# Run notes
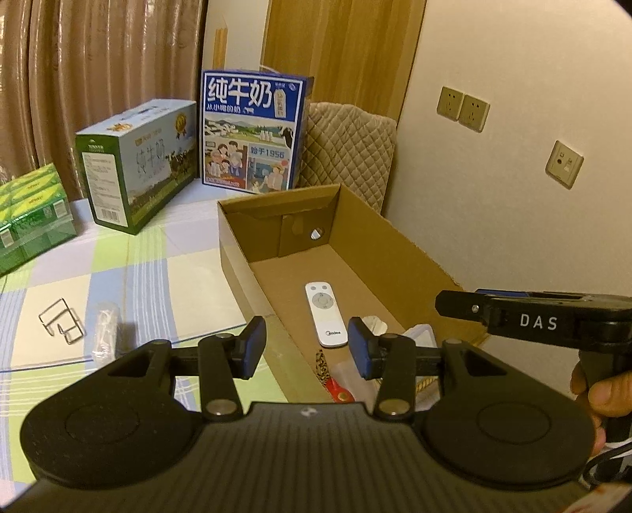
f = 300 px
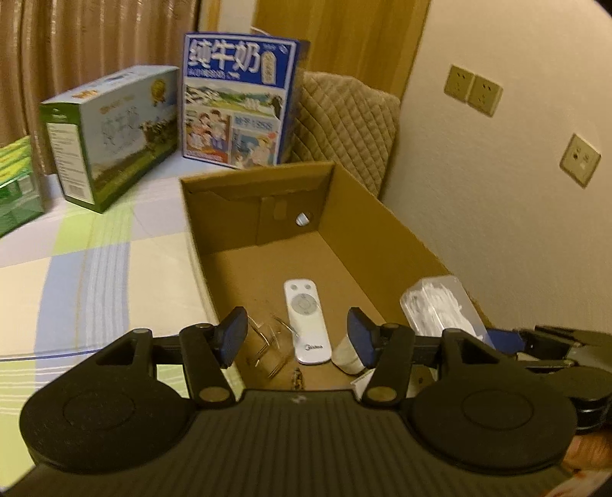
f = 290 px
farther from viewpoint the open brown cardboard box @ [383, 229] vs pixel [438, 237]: pixel [438, 237]
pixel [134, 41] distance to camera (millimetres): 863
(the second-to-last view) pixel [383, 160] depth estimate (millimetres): 877
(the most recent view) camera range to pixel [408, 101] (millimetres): 769
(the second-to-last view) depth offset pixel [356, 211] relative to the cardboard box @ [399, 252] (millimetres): 65
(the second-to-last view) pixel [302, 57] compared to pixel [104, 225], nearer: pixel [104, 225]
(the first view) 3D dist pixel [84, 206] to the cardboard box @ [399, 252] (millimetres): 683
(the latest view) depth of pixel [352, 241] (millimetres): 395
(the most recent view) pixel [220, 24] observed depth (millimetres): 661
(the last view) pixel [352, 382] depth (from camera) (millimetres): 284
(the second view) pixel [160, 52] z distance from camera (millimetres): 1009
